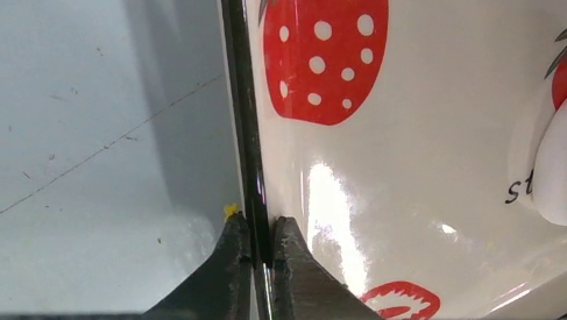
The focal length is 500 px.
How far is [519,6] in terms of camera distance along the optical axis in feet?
0.52

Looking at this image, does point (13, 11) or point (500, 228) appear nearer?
point (13, 11)

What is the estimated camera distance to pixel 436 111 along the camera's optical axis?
0.17m

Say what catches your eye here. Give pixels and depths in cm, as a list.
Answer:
- tray (233, 61): 12.4 cm

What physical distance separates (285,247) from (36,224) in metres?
0.06

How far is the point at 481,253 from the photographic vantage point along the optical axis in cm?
21.5

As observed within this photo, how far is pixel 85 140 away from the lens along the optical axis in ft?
0.40

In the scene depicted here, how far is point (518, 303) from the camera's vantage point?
249 mm

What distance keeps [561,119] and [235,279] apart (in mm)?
153

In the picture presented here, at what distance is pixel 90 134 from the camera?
120 mm

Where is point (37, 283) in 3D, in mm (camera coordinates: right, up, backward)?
(-67, -34, -134)

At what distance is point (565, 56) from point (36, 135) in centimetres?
17.3

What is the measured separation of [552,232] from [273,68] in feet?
0.56

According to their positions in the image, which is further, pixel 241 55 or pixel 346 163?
pixel 346 163

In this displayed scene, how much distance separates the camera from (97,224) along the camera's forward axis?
0.437 ft

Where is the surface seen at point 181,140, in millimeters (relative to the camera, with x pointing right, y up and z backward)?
(-27, 5, -133)

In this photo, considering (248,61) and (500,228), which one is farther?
(500,228)

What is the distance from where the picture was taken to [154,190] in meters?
0.14
